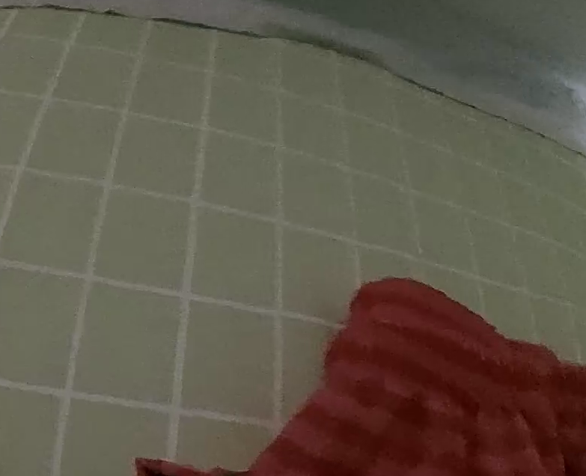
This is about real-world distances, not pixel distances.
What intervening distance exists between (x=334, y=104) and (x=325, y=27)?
0.075 m

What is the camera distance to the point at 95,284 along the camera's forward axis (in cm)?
21.1

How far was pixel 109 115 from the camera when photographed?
26.2 centimetres

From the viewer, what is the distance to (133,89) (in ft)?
0.908

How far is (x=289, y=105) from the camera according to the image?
309 millimetres

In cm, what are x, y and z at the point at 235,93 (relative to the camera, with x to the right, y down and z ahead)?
(-3.0, -7.9, 29.8)

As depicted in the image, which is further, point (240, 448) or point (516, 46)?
point (516, 46)

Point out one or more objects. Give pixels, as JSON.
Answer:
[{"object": "shorts", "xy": [445, 410]}]

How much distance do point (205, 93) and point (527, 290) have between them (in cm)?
20.3

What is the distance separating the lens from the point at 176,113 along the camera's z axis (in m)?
0.277

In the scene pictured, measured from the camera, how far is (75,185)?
9.22 inches

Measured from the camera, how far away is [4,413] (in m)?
0.170

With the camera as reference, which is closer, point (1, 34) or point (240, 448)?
point (240, 448)

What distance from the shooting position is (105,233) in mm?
226

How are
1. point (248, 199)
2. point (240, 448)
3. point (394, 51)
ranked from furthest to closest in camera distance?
point (394, 51) > point (248, 199) > point (240, 448)

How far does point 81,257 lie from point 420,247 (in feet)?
0.543

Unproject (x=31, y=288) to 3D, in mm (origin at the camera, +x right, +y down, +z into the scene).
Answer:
(-102, 18, 201)

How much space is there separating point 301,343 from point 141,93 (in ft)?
0.499
